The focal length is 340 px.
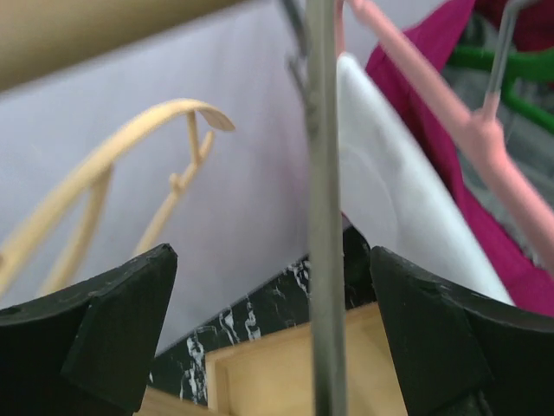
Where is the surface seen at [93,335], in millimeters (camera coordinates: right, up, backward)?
(-46, -31, -84)

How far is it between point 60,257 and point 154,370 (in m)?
0.320

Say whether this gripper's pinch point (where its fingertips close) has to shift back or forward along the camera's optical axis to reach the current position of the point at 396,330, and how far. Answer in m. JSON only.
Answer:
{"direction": "back", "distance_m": 0.031}

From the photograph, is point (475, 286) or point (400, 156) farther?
point (400, 156)

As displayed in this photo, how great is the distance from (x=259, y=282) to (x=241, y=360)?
14.5 centimetres

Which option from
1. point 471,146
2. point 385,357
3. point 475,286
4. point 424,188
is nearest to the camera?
point 471,146

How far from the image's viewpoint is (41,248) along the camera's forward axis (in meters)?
0.361

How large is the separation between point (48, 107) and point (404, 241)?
30.2 cm

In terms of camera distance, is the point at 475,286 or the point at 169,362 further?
the point at 169,362

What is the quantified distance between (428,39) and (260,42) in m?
0.199

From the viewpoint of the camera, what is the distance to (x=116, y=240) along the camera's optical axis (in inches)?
15.85

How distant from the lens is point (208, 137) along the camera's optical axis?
384mm

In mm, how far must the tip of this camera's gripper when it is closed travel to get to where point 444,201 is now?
86

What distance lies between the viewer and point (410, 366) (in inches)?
4.18

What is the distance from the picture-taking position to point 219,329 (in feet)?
2.011

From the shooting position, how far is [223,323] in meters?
0.619

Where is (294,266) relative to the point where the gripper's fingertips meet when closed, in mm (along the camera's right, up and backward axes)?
(34, -88, -506)

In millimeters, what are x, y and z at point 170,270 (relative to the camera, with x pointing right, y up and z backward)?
(-45, -25, -141)

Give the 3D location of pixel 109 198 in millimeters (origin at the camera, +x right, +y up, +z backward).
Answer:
(-184, 13, -365)

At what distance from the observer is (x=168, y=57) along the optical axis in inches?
12.13

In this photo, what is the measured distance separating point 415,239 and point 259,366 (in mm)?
454

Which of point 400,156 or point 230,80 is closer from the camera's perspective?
point 400,156

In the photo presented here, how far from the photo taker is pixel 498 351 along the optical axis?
0.211 ft

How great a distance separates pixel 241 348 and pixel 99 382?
47.9 centimetres

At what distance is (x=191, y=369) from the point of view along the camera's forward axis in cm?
58.1

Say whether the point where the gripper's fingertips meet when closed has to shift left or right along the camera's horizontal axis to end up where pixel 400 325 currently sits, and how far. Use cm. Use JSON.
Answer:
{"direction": "right", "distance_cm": 4.4}

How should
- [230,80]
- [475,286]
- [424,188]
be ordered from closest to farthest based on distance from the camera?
[475,286], [424,188], [230,80]
